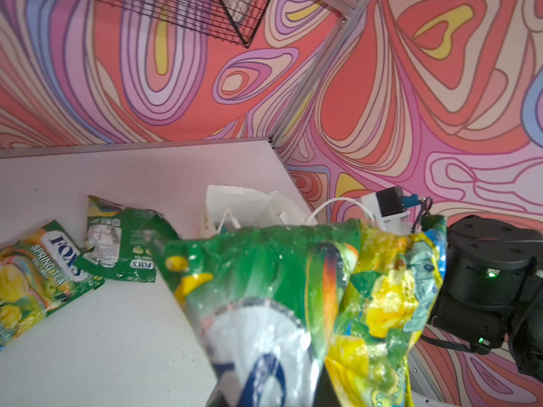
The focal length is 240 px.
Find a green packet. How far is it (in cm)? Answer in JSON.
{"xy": [10, 287], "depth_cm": 35.0}
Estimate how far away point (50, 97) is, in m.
0.461
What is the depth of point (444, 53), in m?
0.531
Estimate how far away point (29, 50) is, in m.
0.393
